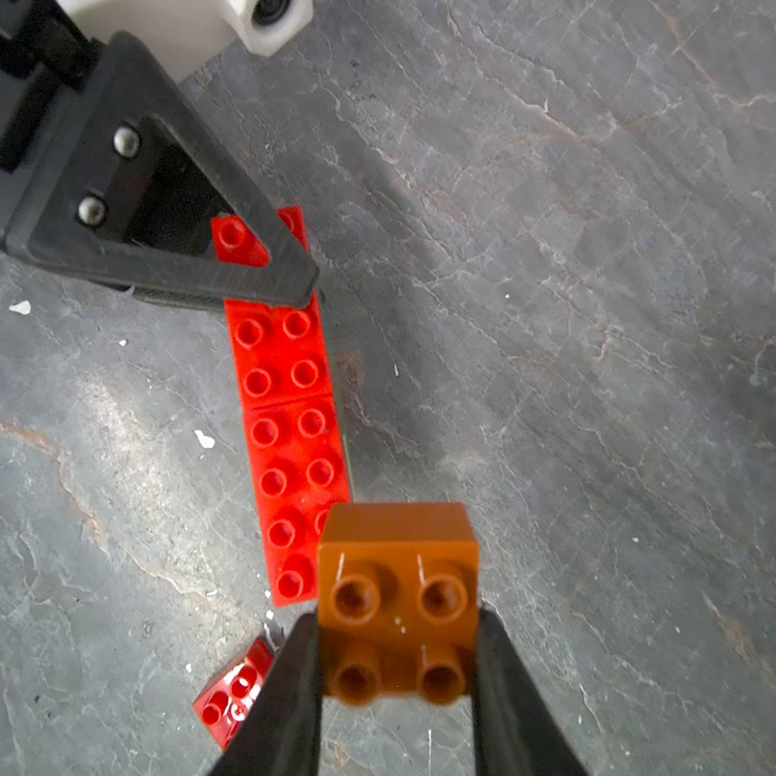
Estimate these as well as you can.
measured depth of the orange brick - 0.08 m
the orange brick width - 0.03 m
